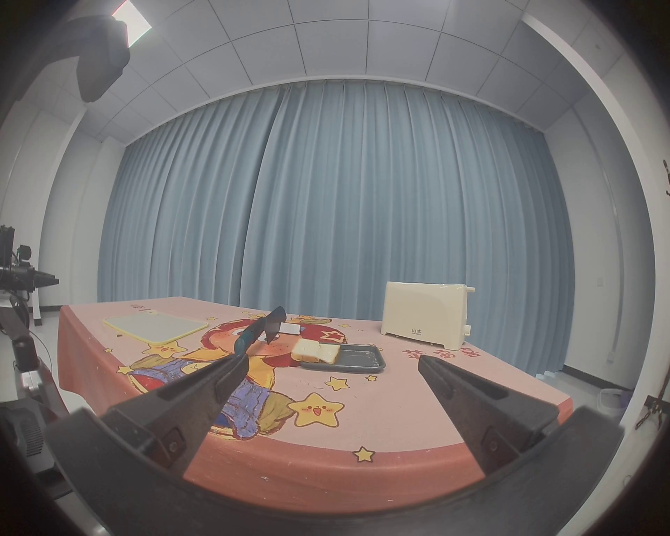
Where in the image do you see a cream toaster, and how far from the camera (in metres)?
(425, 313), 0.429 metres

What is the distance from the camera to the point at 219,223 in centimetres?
129.7

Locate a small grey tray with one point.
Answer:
(356, 358)

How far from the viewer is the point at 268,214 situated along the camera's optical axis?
128.0 cm

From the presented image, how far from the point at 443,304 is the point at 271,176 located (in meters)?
1.407

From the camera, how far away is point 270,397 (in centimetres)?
20.0

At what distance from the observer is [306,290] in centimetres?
121.1

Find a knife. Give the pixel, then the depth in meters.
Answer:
(260, 329), 0.321 meters

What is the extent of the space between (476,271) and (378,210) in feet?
2.761

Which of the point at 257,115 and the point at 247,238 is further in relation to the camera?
the point at 257,115

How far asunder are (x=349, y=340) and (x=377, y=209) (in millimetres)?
977

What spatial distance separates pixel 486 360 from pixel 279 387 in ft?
1.368

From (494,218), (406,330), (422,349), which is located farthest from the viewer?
(494,218)

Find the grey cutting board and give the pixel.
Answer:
[155, 327]

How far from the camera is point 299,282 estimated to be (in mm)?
1202

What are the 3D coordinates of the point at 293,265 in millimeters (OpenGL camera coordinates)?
(-283, 15, -1244)

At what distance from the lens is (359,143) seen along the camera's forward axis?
1237 mm

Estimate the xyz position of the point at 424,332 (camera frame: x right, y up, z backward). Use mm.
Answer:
(231, -165, -424)

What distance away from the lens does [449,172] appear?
113.9cm

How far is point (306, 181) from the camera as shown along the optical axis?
1.238 m

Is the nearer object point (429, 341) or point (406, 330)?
point (429, 341)
